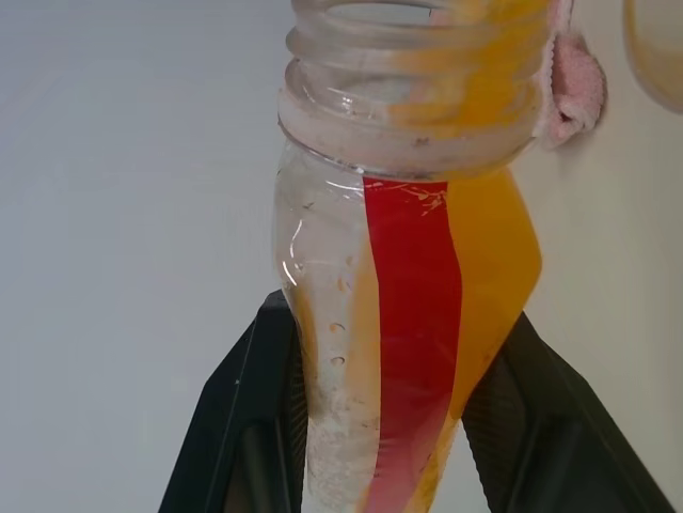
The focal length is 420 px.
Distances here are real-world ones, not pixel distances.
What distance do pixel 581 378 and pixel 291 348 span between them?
4.6 cm

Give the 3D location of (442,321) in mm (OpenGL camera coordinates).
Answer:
(15, -10, -65)

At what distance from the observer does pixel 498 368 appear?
66mm

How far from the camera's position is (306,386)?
7.7 cm

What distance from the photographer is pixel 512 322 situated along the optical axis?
7.0cm

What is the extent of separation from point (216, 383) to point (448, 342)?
37 mm

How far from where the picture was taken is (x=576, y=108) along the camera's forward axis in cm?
31.9

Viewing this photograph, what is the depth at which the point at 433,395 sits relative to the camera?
68 millimetres

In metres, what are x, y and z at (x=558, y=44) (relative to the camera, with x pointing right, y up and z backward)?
(0.166, 0.164, -0.325)

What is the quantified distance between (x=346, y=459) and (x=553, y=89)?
34.1cm

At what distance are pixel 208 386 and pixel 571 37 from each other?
1.235 ft

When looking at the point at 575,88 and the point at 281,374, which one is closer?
the point at 281,374

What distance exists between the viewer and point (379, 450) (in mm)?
79

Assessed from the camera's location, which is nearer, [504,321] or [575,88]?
[504,321]

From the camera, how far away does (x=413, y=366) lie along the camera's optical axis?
0.215 ft

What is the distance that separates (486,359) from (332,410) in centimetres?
2.8

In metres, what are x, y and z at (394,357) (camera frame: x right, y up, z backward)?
(0.008, -0.015, -0.065)

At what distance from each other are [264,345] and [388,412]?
24 millimetres

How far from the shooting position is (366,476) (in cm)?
8.6

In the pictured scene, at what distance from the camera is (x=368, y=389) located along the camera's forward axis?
6.8 centimetres
